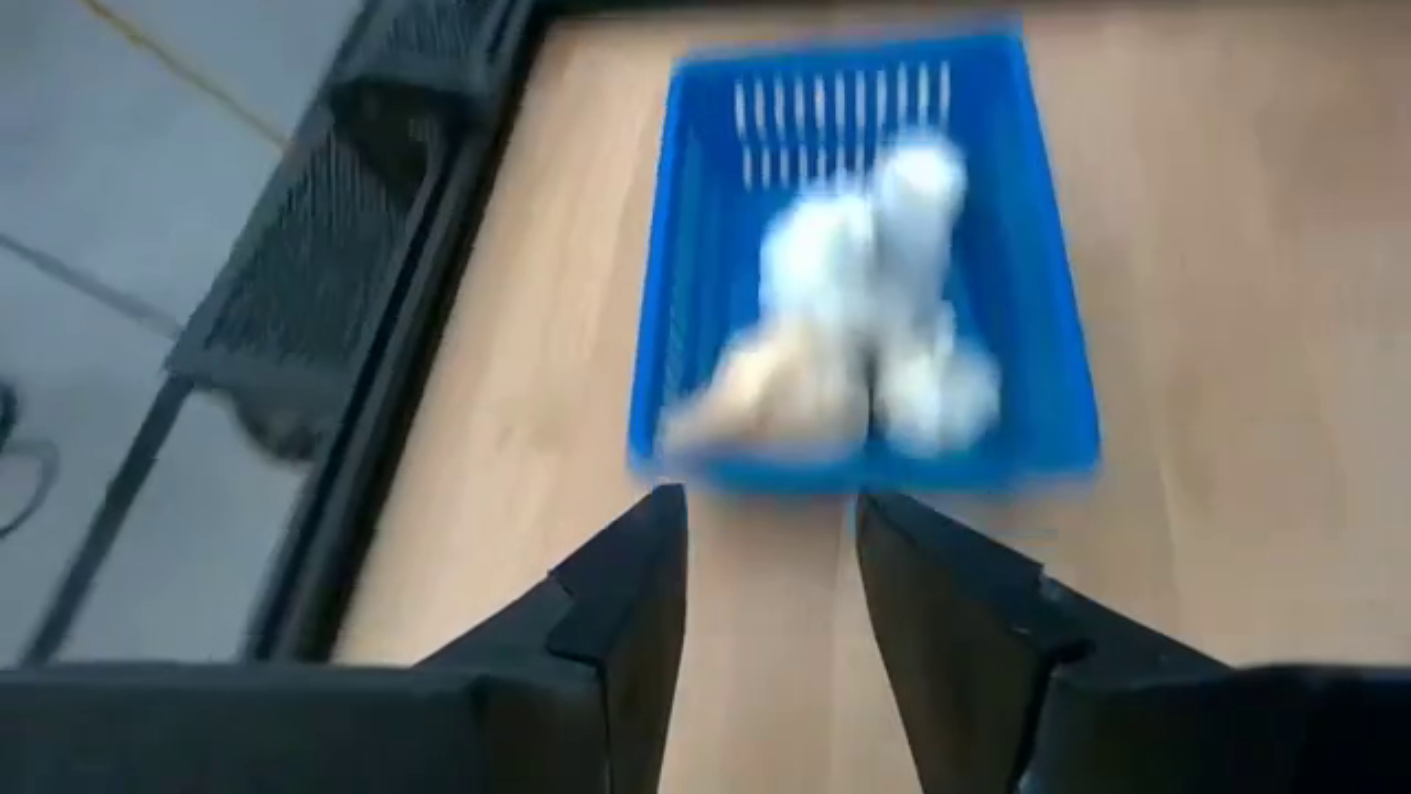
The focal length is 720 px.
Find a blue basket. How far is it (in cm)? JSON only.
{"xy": [781, 113], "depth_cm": 25.2}
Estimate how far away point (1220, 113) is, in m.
0.260
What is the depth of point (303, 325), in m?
0.289
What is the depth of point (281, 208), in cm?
32.1
